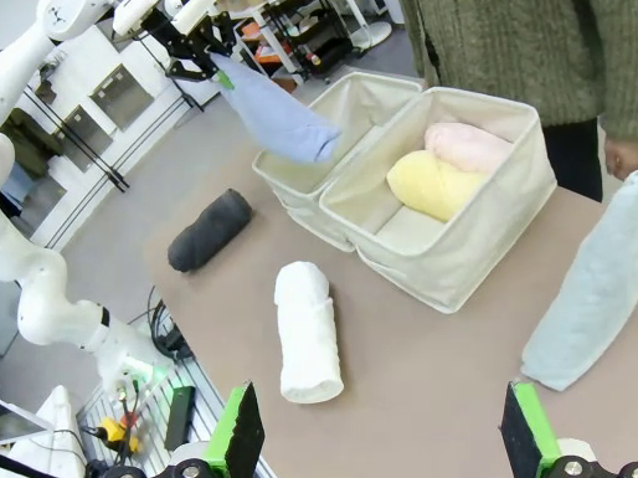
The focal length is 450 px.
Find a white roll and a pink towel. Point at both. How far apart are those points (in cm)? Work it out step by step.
White roll: pixel (305, 314), depth: about 62.9 cm
Pink towel: pixel (463, 144), depth: about 67.3 cm
Difference in the image plane: about 34.9 cm
Depth difference = 67.3 - 62.9 = 4.4 cm
Distance = sqrt(difference in the image plane^2 + depth difference^2) = sqrt(34.9^2 + 4.4^2) = 35.2 cm
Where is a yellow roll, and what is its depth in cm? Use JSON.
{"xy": [430, 186], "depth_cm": 67.0}
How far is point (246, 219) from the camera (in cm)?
91.9
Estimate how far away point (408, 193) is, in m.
0.713
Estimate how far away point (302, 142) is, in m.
0.609
